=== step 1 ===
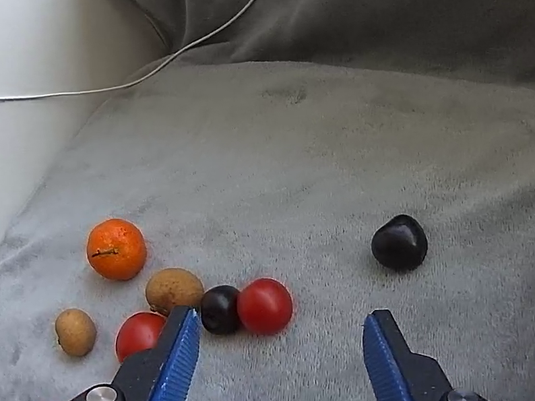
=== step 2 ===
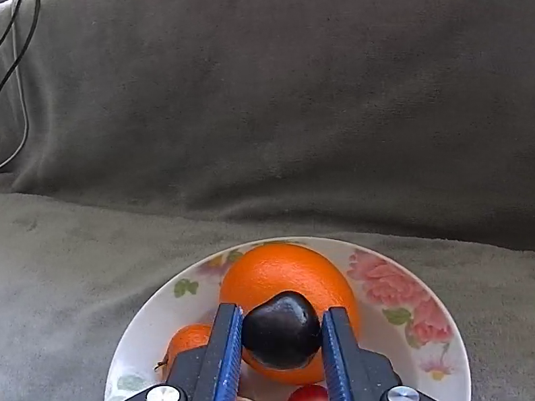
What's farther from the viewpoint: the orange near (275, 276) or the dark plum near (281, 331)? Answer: The orange.
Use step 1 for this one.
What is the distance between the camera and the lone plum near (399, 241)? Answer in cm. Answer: 17 centimetres.
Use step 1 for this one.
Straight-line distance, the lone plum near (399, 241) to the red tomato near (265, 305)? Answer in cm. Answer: 6 centimetres.
